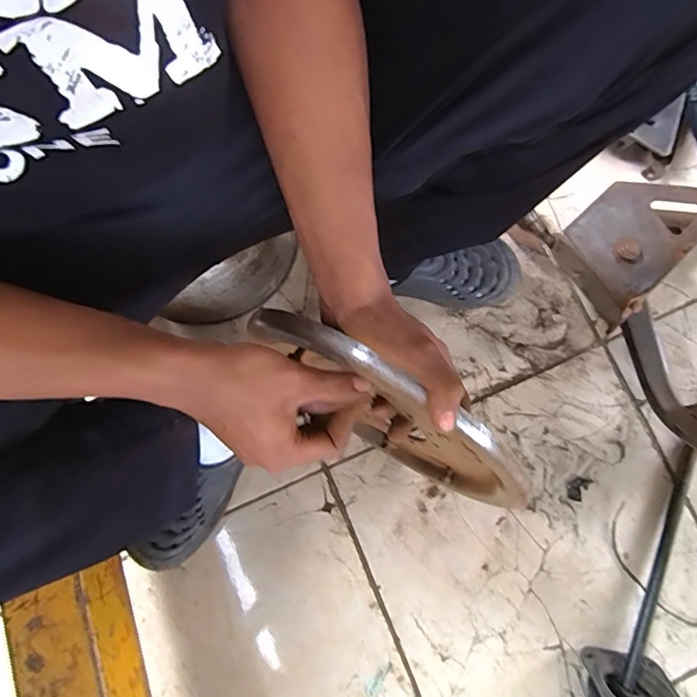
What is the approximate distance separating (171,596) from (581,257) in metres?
0.653

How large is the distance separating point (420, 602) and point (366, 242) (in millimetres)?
450

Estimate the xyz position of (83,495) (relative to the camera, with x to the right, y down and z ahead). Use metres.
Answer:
(-0.218, 0.123, 0.443)

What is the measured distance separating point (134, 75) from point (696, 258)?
693mm

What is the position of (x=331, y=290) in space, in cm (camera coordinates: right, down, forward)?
(-0.9, -4.2, 35.3)

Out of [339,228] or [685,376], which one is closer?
[339,228]

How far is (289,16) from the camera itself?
30.8cm

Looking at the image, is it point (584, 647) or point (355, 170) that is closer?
point (355, 170)

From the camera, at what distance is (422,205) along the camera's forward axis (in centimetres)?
45.3

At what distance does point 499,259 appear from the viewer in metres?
0.603

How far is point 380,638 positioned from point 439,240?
1.534 feet

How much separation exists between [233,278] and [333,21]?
332 millimetres

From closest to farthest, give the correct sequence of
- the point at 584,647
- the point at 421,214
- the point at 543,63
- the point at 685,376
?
the point at 543,63, the point at 421,214, the point at 584,647, the point at 685,376

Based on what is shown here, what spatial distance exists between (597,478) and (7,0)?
0.651 metres

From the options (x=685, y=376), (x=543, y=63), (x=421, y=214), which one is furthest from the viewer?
(x=685, y=376)

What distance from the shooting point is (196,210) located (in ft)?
1.300

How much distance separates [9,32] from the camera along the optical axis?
0.747ft

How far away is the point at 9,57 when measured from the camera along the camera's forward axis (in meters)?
0.238

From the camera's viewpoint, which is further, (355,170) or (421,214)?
(421,214)

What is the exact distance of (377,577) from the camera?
23.17 inches

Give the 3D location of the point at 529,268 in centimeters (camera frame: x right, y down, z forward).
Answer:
(25.6, -11.4, 65.0)

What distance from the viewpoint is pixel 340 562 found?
60.0 cm

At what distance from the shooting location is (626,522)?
0.558 meters
